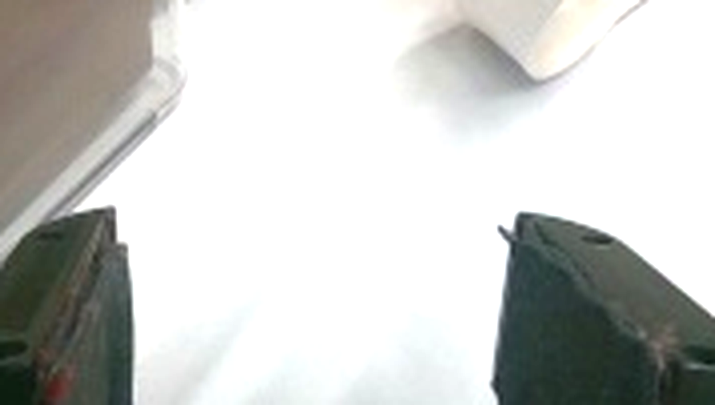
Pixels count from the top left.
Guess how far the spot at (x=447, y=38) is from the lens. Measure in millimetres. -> About 191 millimeters.
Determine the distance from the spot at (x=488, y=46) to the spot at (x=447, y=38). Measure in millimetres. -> About 8 millimeters.
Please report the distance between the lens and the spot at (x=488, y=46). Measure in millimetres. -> About 191 millimeters.
